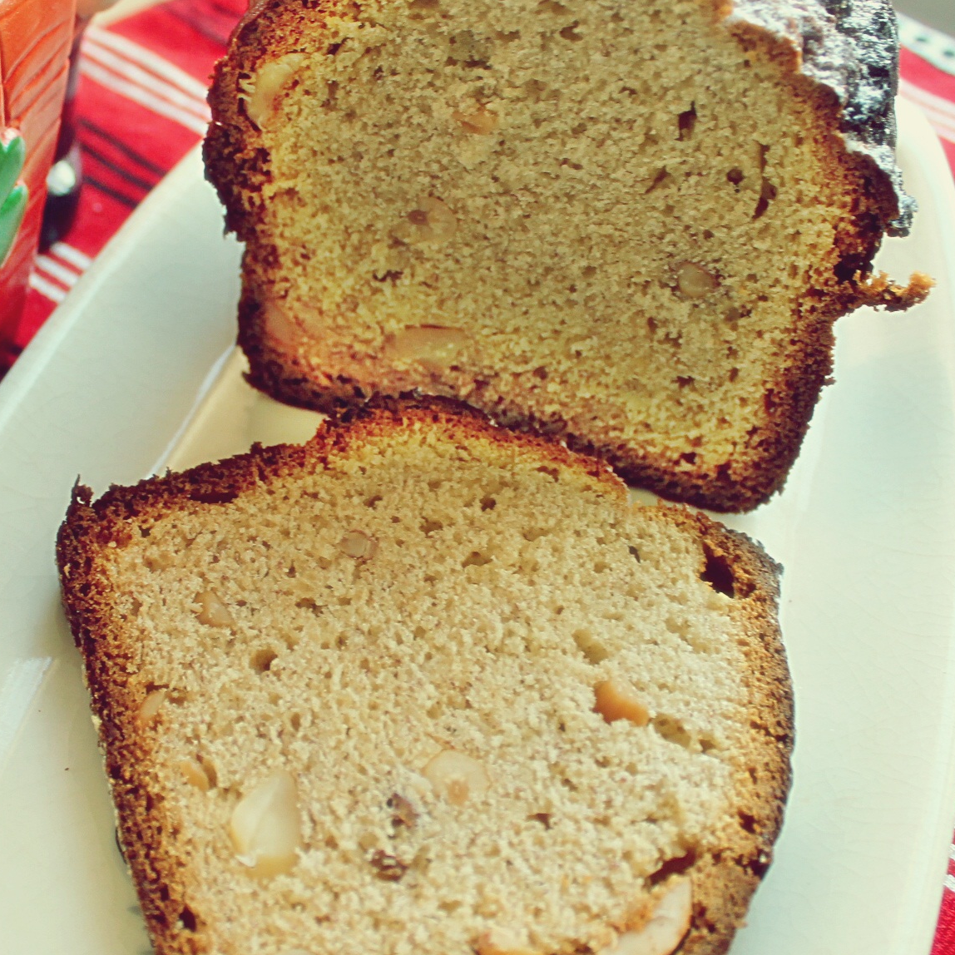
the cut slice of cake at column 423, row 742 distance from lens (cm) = 24.6
